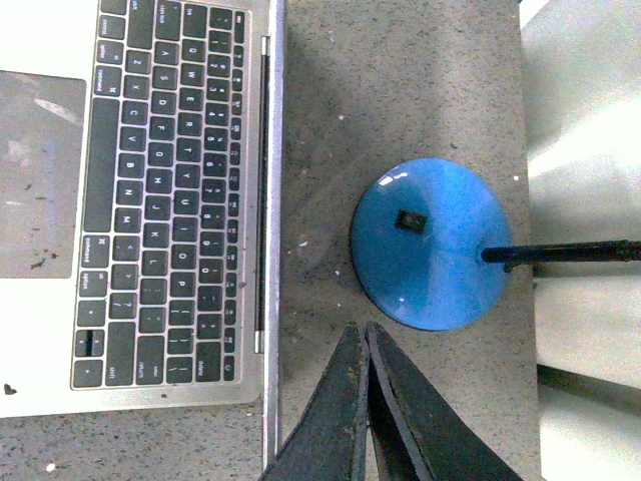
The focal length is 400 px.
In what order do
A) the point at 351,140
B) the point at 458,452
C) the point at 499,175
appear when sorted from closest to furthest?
the point at 458,452
the point at 351,140
the point at 499,175

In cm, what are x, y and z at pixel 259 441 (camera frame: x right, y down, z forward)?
(-4.4, 14.0, 28.3)

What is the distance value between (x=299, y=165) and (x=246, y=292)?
0.106 meters

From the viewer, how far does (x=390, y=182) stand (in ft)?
1.039

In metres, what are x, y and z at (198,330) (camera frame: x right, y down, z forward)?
(-0.084, 0.058, 0.274)

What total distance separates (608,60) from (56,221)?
0.452 metres

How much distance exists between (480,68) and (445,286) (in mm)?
210

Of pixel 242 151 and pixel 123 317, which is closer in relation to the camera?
pixel 123 317

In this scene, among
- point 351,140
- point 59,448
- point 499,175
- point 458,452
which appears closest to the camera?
point 458,452

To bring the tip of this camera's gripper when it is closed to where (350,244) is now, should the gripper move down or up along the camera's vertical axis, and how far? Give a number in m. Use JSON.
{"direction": "up", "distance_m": 0.023}

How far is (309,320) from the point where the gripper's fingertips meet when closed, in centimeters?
20.5

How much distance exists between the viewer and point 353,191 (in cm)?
32.2

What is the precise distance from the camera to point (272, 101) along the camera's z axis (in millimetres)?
119

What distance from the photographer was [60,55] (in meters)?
0.274

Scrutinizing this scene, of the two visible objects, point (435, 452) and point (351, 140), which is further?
point (351, 140)

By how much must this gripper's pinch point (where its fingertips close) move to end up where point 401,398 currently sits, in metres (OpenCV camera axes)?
(0.007, 0.005, -0.028)

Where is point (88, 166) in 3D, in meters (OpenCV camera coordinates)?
(-0.159, -0.053, 0.270)

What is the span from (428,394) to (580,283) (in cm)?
31.4

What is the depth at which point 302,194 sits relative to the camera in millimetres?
312

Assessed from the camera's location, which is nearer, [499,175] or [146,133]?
[146,133]

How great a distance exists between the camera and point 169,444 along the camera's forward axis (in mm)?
269

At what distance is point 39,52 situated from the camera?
0.892 feet

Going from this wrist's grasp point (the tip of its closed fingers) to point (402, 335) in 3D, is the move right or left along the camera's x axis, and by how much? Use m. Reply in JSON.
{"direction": "right", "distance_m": 0.057}

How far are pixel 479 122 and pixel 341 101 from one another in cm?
13.1

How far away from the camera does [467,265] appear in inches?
12.29

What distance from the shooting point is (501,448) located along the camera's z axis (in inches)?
12.95

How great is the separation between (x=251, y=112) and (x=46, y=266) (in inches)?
6.91
